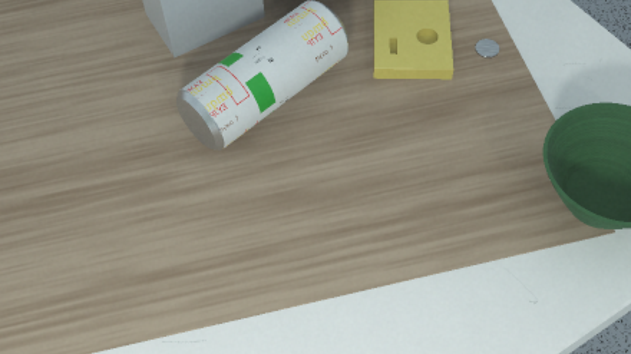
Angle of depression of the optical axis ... 58°
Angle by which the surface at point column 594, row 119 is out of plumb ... 25°
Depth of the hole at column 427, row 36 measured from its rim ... 8 millimetres
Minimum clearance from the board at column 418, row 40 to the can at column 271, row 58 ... 22 millimetres
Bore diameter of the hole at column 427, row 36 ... 17 millimetres
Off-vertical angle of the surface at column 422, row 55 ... 90°
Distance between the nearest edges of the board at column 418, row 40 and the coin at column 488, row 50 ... 20 millimetres
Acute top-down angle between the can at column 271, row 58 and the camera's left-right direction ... 43°
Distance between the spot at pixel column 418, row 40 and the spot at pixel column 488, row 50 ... 57 millimetres
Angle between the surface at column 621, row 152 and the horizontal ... 62°
